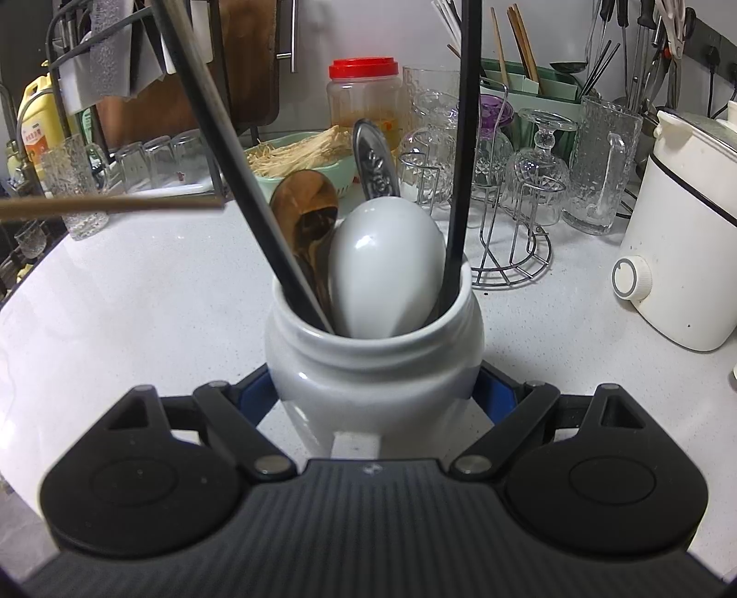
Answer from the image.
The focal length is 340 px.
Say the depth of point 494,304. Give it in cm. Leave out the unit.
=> 26.6
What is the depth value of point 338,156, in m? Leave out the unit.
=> 0.338
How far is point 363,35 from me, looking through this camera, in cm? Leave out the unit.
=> 39.2
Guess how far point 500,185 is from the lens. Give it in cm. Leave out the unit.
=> 31.9
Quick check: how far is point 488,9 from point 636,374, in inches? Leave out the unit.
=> 18.8
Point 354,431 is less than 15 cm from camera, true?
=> yes
